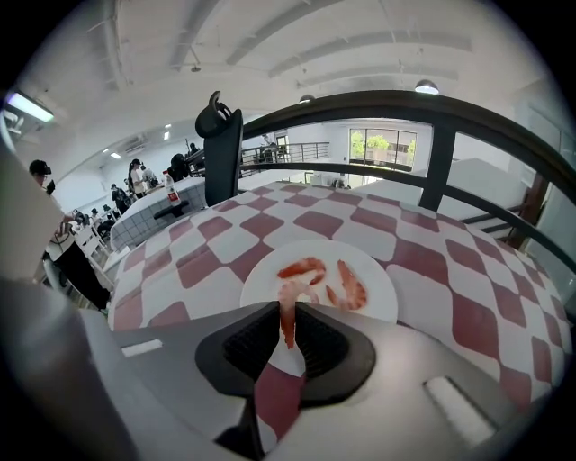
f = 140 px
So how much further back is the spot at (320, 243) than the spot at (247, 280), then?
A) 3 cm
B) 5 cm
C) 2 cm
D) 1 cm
A
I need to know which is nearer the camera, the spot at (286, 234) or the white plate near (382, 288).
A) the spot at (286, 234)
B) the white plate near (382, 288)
B
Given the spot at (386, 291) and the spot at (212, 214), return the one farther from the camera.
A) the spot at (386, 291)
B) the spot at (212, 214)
B
